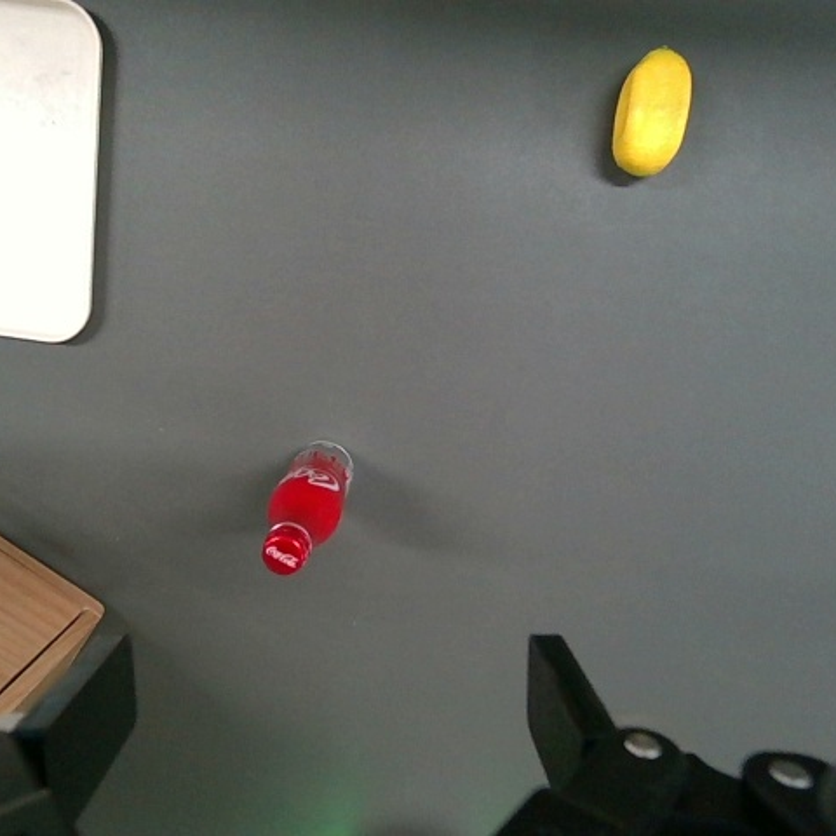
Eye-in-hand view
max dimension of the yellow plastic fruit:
9.3 centimetres
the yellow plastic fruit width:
5.1 centimetres
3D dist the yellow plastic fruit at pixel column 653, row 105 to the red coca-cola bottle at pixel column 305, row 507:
38.2 centimetres
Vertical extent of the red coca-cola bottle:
19.3 centimetres
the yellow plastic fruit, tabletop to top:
4.9 centimetres
